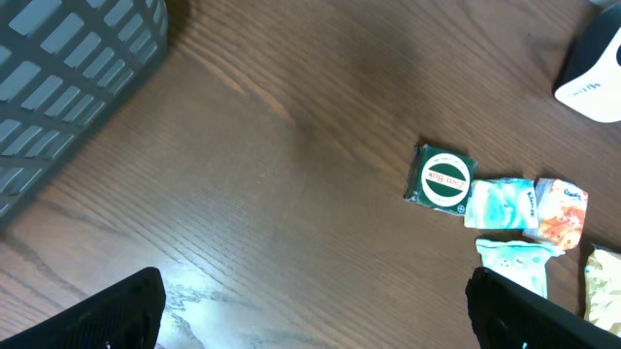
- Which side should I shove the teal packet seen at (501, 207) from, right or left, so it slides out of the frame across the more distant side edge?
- right
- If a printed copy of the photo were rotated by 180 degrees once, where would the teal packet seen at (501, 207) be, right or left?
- left
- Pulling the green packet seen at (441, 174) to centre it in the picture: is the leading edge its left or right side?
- left
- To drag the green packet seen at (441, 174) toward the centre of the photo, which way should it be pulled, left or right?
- left
